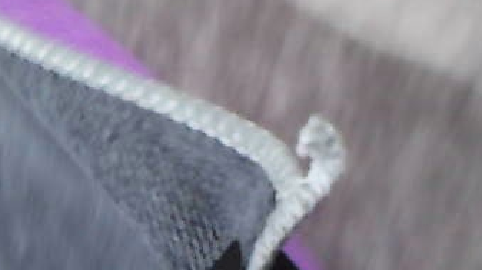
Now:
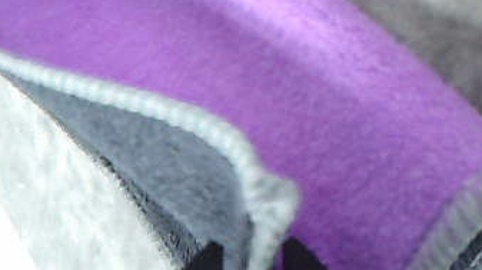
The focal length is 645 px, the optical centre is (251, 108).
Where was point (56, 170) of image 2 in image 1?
out of view
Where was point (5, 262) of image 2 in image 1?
out of view
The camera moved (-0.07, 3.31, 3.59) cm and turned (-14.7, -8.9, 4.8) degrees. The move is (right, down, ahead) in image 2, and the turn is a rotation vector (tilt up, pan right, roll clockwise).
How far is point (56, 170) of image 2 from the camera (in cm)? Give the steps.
In image 1: out of view, so can't triangulate
Depth by eye ≈ 32.7 cm
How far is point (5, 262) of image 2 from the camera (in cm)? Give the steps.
In image 1: out of view, so can't triangulate
Depth by eye ≈ 43.3 cm
